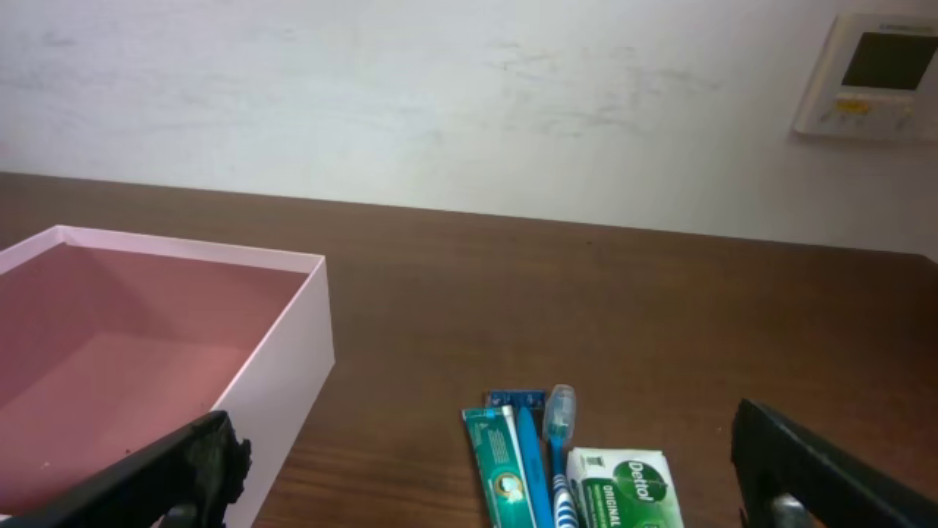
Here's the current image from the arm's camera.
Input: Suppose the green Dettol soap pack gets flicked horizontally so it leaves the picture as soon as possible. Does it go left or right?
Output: right
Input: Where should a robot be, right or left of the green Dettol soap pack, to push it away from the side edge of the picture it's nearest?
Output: right
